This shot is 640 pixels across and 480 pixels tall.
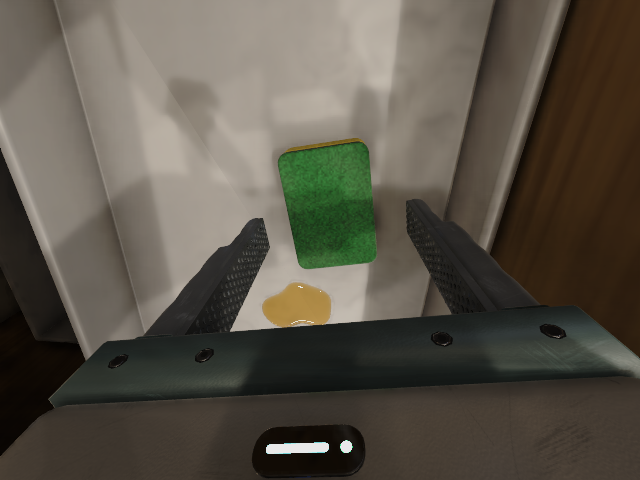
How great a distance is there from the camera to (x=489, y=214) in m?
0.182

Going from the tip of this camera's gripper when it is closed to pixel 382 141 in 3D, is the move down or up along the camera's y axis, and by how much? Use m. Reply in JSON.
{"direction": "up", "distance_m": 0.066}

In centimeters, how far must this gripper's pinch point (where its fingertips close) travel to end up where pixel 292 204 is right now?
3.7

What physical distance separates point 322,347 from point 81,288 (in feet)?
0.840

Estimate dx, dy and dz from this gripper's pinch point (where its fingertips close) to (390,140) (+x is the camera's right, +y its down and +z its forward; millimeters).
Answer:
(44, -66, 20)

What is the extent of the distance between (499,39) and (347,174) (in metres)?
0.122

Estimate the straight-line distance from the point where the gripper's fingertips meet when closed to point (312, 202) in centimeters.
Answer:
2.6

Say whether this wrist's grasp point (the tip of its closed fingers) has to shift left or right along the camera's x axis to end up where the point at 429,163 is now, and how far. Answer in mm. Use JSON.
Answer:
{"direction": "right", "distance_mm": 76}

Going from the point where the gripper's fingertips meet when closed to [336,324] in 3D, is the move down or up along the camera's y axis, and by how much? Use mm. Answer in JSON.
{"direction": "down", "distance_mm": 33}

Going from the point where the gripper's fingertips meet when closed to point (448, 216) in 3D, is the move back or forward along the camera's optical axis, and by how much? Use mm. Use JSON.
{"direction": "forward", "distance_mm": 35}

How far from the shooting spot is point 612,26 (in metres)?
0.117

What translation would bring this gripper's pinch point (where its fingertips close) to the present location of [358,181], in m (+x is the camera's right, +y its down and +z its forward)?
(0.017, -0.031, 0.002)

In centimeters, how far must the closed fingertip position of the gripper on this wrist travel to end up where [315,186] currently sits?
3.2

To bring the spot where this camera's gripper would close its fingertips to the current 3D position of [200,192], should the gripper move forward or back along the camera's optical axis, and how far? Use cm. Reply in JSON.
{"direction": "forward", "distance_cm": 4.6}

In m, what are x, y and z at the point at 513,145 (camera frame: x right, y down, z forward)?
(0.108, -0.053, 0.164)

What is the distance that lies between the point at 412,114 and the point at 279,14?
4.51 inches

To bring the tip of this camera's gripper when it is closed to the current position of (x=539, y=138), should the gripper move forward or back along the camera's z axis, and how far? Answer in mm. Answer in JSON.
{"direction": "back", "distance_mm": 53}

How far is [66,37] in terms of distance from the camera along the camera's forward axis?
0.210m

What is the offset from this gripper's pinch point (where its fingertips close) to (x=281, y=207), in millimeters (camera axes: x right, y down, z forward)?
(-44, -18, 47)

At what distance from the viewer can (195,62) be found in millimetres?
213
